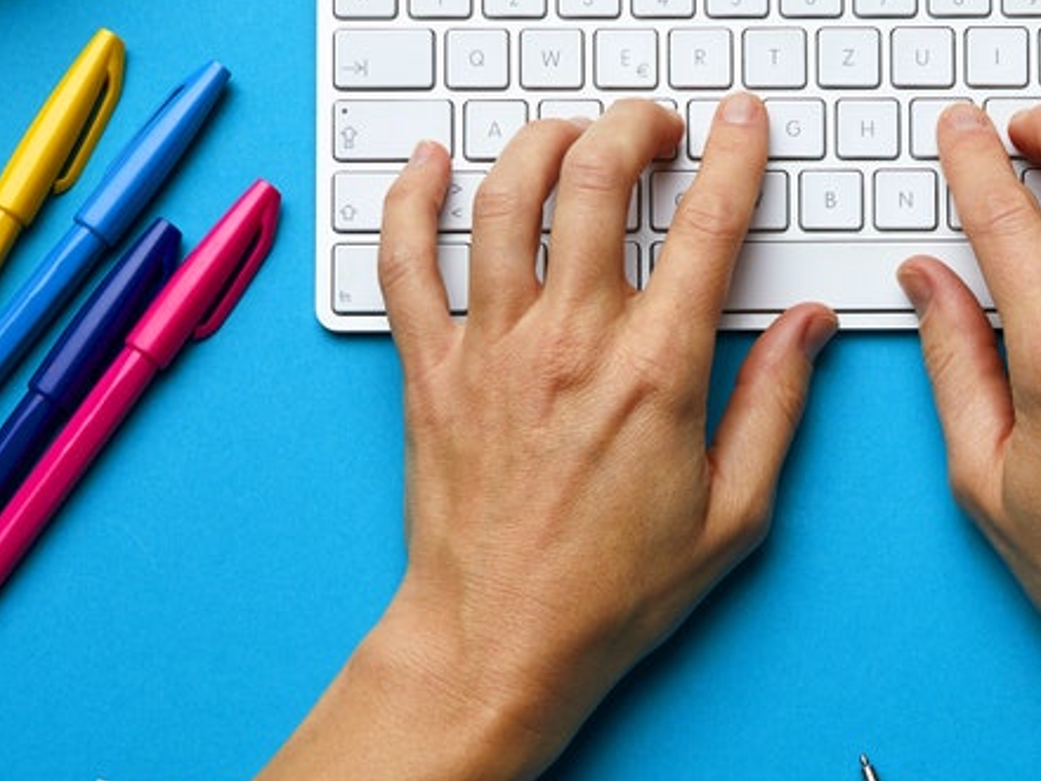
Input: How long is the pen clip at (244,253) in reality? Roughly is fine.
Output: around 4 centimetres
